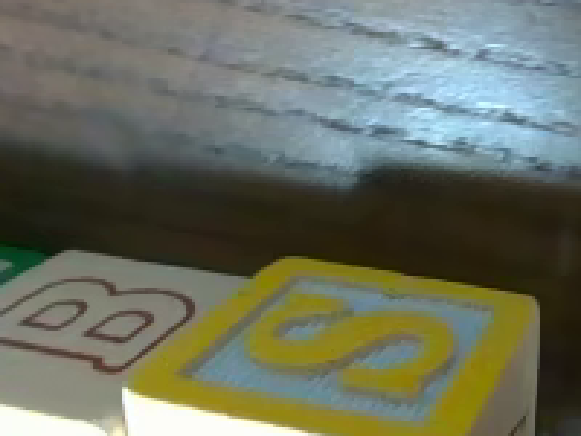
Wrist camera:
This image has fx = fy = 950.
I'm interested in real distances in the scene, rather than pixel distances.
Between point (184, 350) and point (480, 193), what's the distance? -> 3.2 centimeters
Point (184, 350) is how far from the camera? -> 8.8 centimeters
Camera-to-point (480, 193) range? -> 9.4 centimeters
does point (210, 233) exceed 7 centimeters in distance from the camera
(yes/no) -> yes
